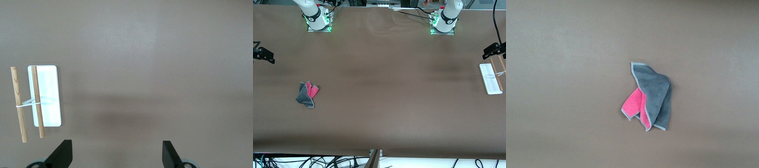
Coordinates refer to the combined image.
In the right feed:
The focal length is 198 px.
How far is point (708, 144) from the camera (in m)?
0.59
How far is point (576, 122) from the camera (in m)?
0.58
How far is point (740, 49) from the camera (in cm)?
55.0
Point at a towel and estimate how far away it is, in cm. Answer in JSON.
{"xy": [654, 92], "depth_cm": 53.0}
